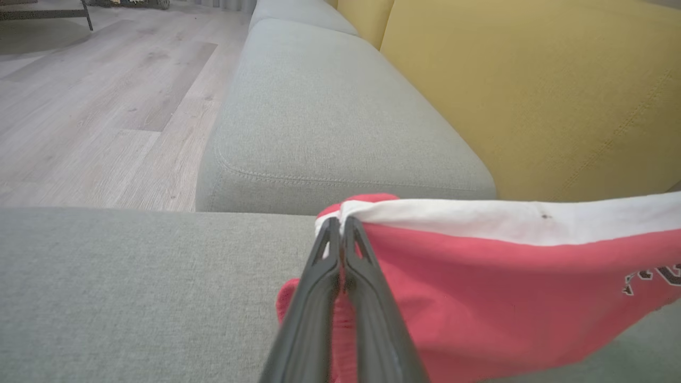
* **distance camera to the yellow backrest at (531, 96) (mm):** 502
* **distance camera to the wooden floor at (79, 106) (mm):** 942
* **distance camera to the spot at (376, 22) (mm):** 1272
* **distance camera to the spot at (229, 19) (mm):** 2394
